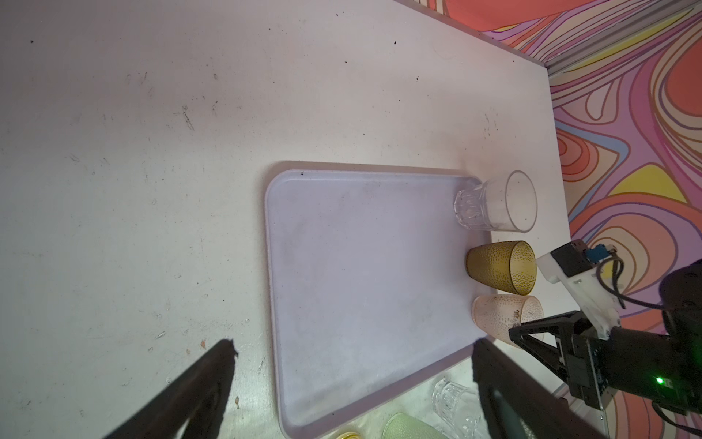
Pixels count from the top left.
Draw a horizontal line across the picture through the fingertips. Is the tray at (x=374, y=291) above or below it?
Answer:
above
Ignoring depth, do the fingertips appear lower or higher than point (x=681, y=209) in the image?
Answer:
lower
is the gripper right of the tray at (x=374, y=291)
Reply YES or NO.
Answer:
NO
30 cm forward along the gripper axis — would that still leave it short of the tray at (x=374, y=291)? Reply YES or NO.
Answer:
NO
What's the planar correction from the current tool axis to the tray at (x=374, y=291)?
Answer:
right: 2.9 cm, then down: 13.8 cm
